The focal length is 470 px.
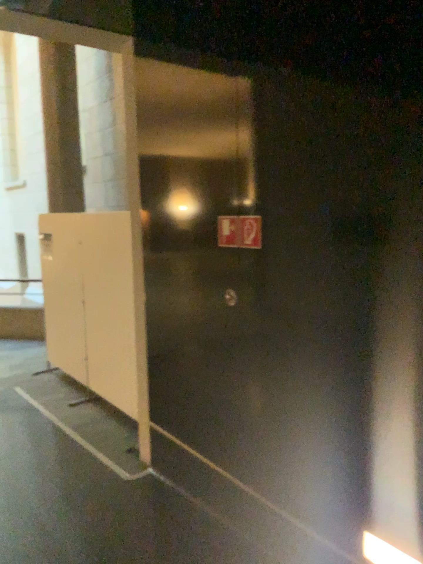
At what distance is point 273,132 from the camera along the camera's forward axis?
2.06 meters

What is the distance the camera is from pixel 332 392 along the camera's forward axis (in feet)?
6.33

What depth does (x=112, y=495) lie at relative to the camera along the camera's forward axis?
2.91 m

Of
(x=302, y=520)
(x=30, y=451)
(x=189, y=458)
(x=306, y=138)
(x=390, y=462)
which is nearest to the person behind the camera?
(x=390, y=462)

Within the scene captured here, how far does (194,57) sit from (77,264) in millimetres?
2846

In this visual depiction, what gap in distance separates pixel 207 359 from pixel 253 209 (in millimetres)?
904

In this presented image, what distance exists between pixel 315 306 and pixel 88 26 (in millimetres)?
2048

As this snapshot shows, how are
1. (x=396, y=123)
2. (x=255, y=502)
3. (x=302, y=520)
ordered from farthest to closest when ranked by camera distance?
(x=255, y=502), (x=302, y=520), (x=396, y=123)

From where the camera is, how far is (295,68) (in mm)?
1916

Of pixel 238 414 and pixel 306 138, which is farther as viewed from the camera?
pixel 238 414

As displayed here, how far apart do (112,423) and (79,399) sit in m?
0.75

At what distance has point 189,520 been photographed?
2604 millimetres

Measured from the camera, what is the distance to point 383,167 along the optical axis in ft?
5.40

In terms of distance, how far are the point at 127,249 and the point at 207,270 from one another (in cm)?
176

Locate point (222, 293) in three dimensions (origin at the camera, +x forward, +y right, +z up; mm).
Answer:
(2463, 62, -89)

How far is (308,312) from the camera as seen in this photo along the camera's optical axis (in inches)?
79.1

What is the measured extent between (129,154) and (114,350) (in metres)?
2.06

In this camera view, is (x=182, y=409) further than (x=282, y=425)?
Yes

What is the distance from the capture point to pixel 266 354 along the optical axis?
2.24 metres

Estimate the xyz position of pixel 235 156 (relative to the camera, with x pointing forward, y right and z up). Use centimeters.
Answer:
(225, 12, 57)

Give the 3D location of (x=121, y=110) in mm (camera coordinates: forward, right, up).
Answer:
(3109, -586, 1086)

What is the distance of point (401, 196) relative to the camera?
160 centimetres

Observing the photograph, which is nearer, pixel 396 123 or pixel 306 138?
pixel 396 123
